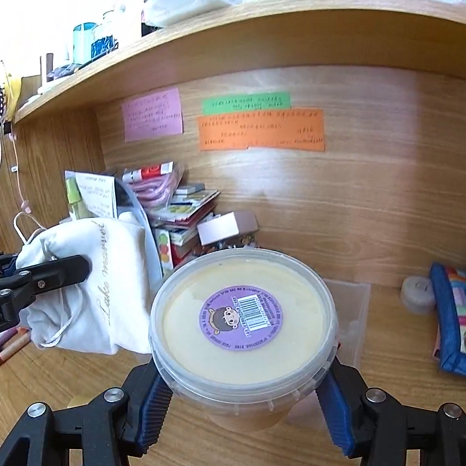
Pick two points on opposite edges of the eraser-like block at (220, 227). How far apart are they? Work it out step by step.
Actual size ≈ 9.5 cm
Edges: (198, 234), (255, 218)
Size in the image = √((255 - 198)² + (234 - 218)²) = 59 px
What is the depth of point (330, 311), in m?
0.090
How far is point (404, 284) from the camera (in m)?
0.373
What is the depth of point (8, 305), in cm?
9.7
